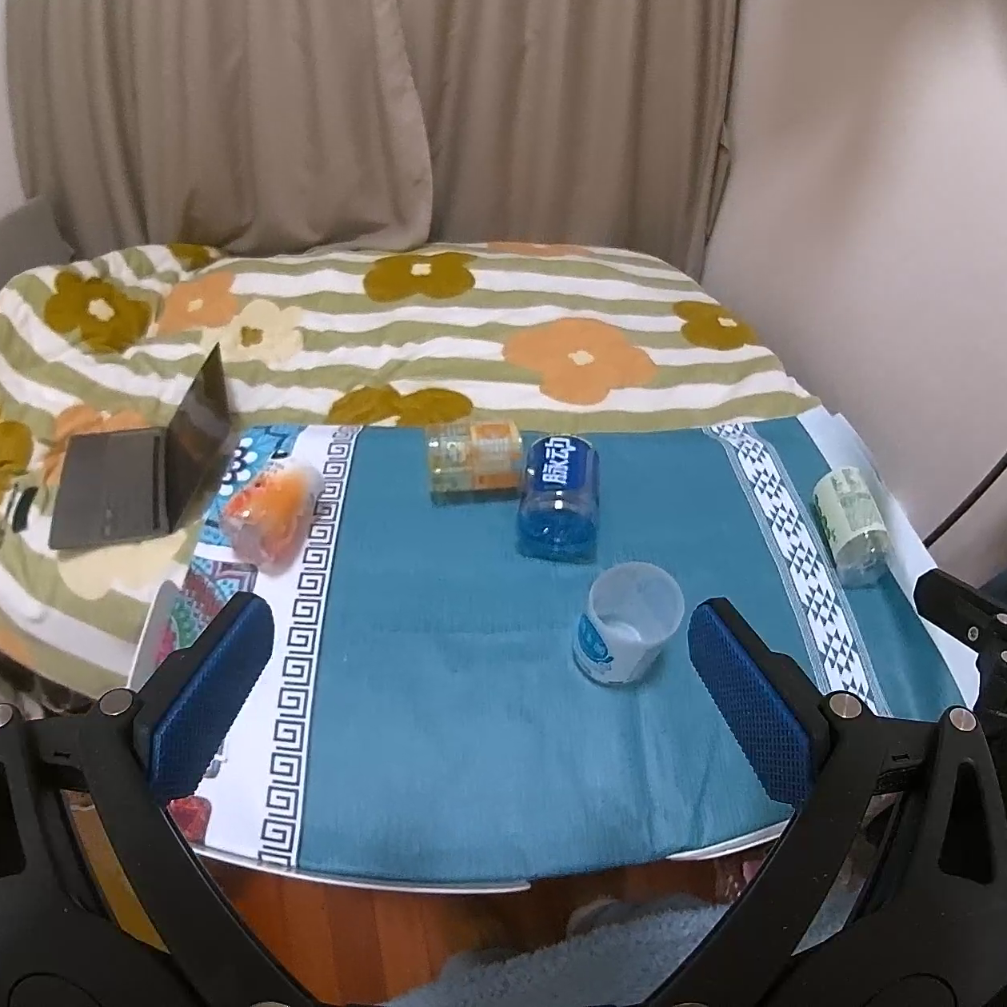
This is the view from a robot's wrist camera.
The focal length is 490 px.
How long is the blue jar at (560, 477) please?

0.102 metres

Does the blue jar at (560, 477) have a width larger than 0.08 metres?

No

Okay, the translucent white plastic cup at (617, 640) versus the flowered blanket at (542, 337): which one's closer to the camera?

The translucent white plastic cup

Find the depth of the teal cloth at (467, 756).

0.280 metres

